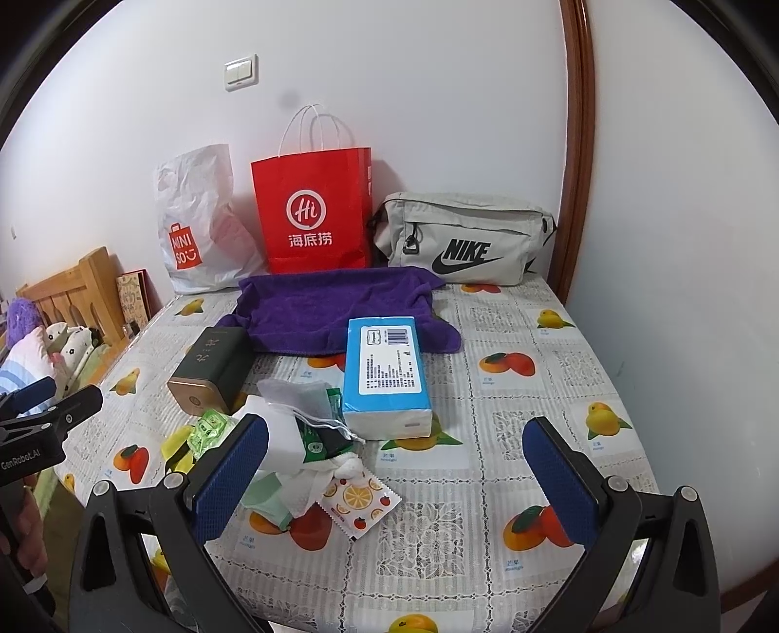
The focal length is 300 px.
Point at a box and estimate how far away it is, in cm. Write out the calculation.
Pixel: (385, 390)
Edges: (344, 379), (424, 376)
Size in pixels = √((424 − 344)² + (379 − 376)²) = 80 px
Real size ≈ 8.6 cm
Depth = focal length × real size / size in pixels = 300 × 8.6 / 80 = 32.2 cm
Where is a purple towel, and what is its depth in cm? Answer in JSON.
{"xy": [298, 315], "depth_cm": 51.0}
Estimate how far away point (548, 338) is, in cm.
46.1
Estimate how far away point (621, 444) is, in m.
0.28
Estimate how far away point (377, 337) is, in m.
0.37
